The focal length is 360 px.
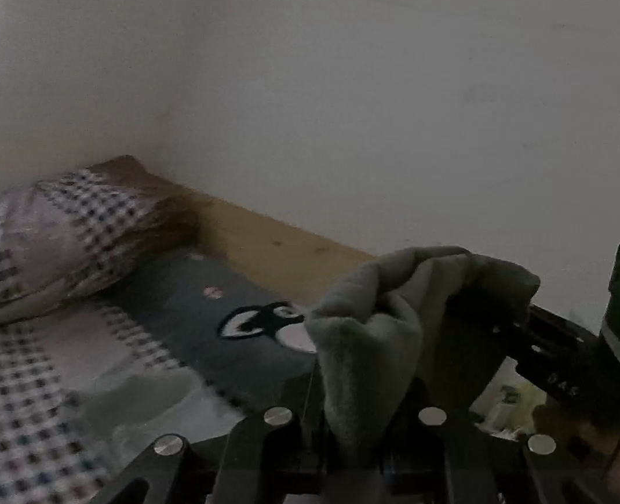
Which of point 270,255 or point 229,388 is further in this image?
point 270,255

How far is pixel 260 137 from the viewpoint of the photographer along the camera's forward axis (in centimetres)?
118.5

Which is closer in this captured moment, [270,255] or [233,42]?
[270,255]

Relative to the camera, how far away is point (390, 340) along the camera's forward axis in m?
0.08

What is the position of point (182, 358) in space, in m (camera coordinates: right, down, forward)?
(-0.333, 0.270, 0.854)

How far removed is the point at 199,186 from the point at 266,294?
59.6 cm

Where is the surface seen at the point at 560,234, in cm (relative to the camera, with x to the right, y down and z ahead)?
(63.6, -4.7, 74.8)

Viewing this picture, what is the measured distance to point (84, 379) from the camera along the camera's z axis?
2.161 ft

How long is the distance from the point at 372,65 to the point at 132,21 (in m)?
1.00

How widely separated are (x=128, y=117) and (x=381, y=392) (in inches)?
61.19

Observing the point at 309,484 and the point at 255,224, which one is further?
the point at 255,224

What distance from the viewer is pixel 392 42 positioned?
925 millimetres

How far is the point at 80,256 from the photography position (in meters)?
0.84

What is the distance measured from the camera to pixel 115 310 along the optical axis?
100.1cm

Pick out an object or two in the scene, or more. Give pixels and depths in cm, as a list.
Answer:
- wooden side board (270, 242): 111.1 cm
- grey-green garment (374, 334): 7.6 cm

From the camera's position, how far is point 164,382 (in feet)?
2.12

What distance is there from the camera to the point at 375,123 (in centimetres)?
97.9

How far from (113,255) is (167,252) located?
0.710 ft
